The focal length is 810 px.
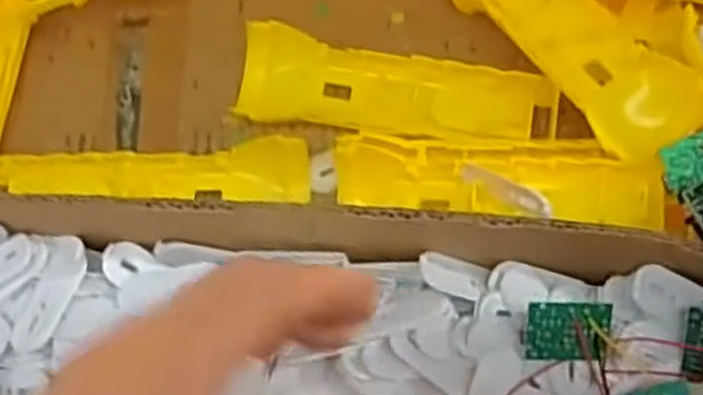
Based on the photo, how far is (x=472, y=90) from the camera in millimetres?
419

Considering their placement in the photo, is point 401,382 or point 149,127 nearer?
point 401,382

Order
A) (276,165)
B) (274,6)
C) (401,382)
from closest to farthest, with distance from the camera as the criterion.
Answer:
(401,382) → (276,165) → (274,6)

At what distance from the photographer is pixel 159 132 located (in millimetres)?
433

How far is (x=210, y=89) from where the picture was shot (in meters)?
0.44

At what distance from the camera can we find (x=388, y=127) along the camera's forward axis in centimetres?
42.4

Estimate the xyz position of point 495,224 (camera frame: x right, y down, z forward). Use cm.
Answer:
(5.6, 1.1, 31.6)

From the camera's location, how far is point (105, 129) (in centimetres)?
43.6

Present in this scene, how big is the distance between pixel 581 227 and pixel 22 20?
0.988ft

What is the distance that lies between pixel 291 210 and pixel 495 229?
8.2cm

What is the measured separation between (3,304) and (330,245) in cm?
15.4

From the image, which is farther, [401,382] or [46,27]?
[46,27]

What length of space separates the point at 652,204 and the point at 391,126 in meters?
0.14

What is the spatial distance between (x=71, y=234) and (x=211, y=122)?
0.10 meters

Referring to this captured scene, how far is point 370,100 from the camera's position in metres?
0.42

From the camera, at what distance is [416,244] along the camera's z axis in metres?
0.34

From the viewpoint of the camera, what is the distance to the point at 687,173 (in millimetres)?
339

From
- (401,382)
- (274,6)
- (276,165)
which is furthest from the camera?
(274,6)

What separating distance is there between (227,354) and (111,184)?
0.23 m

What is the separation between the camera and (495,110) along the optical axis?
1.368 ft

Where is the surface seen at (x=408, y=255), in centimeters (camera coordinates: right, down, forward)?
(2.4, 2.5, 34.1)

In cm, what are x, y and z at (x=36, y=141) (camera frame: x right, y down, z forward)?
(-16.9, -3.0, 43.4)
